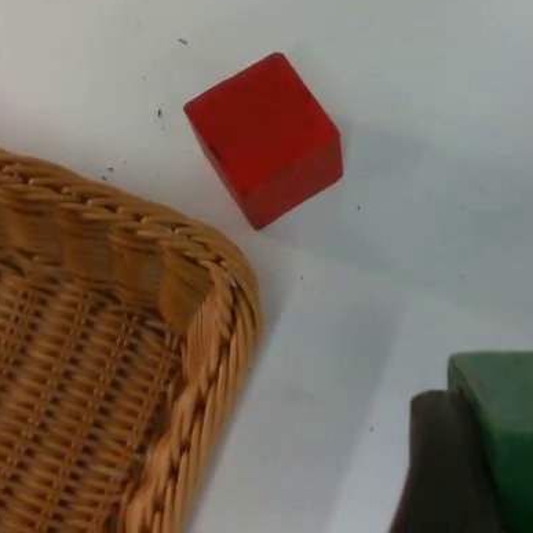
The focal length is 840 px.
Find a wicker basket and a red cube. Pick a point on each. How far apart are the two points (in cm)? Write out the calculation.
Wicker basket: at (72, 325), depth ≈ 35.8 cm
Red cube: at (272, 143), depth ≈ 34.1 cm
Difference in the image plane ≈ 11.5 cm
Depth difference = 35.8 − 34.1 = 1.7 cm
Distance = √(difference in the image plane² + depth difference²) = √(11.5² + 1.7²) = 11.6 cm
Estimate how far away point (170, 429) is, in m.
0.309
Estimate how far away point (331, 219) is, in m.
0.383
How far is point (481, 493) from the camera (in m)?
0.086
